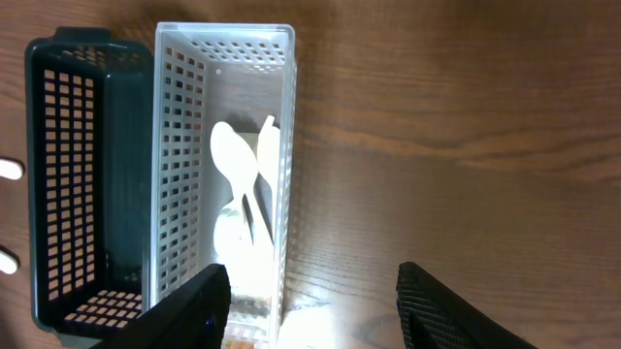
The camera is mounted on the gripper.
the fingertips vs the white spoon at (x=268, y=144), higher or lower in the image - lower
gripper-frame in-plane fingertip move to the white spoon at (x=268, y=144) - left by 1.8 in / down by 1.9 in
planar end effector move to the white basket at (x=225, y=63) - left by 3.7 in / up by 1.4 in
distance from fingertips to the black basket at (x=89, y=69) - 14.8 in
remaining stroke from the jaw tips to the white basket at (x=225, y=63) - 11.9 in
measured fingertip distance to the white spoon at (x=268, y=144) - 10.8 in
